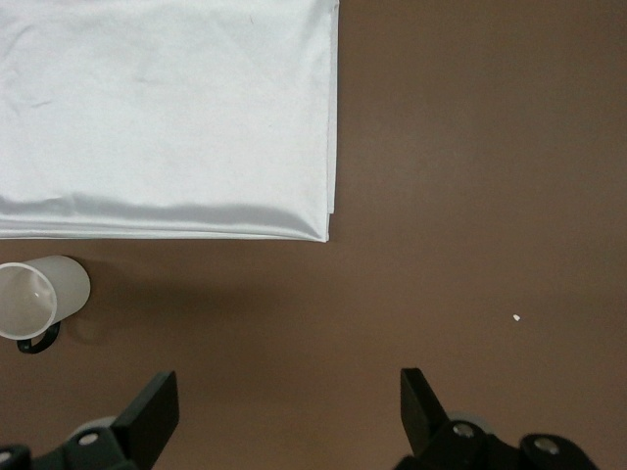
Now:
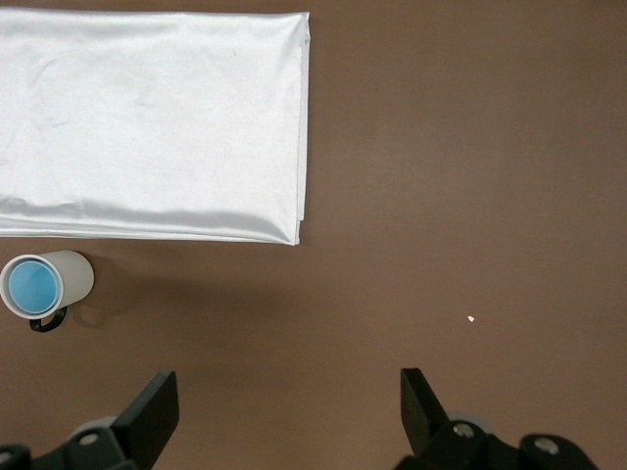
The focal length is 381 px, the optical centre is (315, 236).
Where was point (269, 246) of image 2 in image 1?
[296, 243]
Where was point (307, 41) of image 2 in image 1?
[336, 6]
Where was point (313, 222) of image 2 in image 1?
[344, 215]
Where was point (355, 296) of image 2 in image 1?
[391, 296]
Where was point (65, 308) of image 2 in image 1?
[57, 324]
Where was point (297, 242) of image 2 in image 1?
[327, 238]
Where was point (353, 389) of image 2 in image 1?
[389, 399]
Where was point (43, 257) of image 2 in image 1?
[28, 264]
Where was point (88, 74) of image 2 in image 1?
[75, 44]
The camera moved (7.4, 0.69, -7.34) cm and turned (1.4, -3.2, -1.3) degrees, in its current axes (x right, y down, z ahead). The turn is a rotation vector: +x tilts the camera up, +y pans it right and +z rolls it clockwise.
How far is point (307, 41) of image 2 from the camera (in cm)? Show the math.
In image 1: (336, 6)
Lens distortion: small
Without the rotation = (336, 6) rotated by (-1.4, 3.2, 1.3) degrees = (362, 18)
Shift in x = 362 − 307 = 55 px
Pixels from centre = 362 − 315 = 47 px
Depth = (focal length × move right − pixels from centre × move ahead) ÷ shift = (381 × 7.4 − 47 × (-7.34)) ÷ 55 = (2819.4 − (-344.98)) ÷ 55 = 3164.38 ÷ 55 = 57.5 cm
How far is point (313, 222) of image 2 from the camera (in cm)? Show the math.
In image 1: (344, 215)
Lens distortion: small
Without the rotation = (344, 215) rotated by (-1.4, 3.2, 1.3) degrees = (366, 225)
Shift in x = 366 − 313 = 53 px
Pixels from centre = 366 − 315 = 51 px
Depth = (focal length × move right − pixels from centre × move ahead) ÷ shift = (381 × 7.4 − 51 × (-7.34)) ÷ 53 = (2819.4 − (-374.34)) ÷ 53 = 3193.74 ÷ 53 = 60.3 cm
